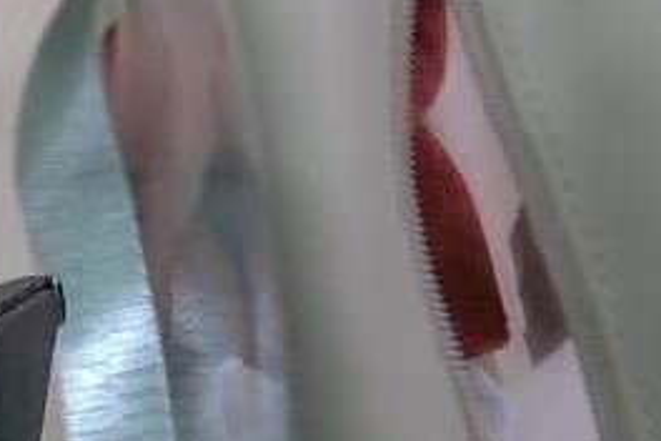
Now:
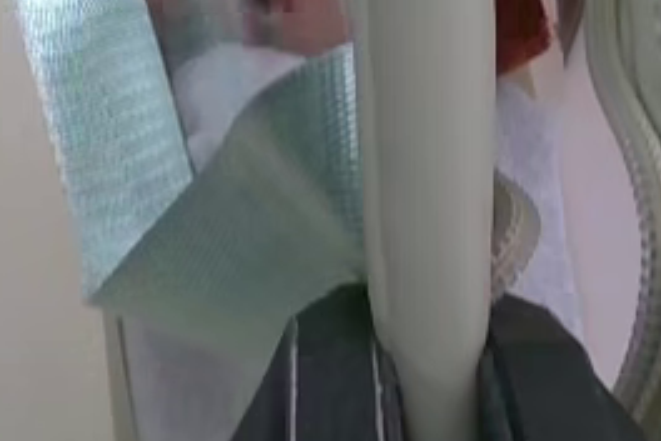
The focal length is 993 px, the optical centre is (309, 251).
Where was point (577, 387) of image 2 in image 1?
on the gripper
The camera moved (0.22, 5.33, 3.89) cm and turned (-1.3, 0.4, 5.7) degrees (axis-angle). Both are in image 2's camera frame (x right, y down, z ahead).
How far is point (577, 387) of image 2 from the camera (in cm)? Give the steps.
Match in image 1: it moves with the camera, so can't triangulate
Depth ≈ 7.1 cm
